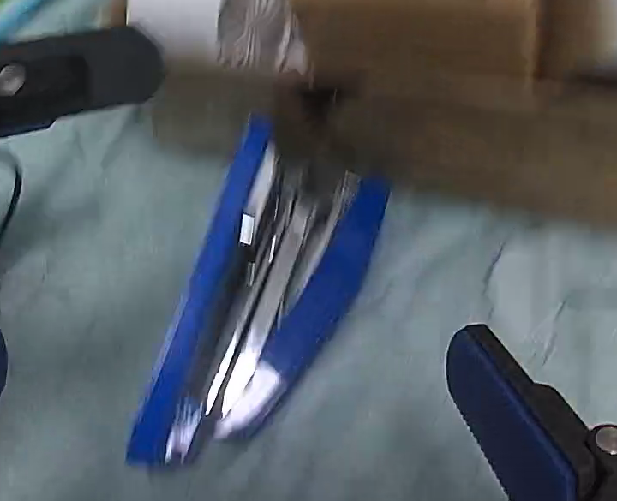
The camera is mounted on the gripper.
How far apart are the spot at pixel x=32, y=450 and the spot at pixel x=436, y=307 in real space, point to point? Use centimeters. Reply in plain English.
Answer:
Roughly 18.3 centimeters in a straight line.
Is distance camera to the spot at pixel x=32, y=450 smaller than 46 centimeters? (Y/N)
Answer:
Y
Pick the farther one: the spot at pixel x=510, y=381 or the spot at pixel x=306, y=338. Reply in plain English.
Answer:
My answer is the spot at pixel x=306, y=338.
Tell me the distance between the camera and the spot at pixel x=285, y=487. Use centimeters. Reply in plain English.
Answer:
About 17.4 centimeters from the camera.
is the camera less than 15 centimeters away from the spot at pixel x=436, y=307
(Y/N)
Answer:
N
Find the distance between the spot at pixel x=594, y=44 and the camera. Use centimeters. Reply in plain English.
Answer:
Its depth is about 13.6 centimeters.
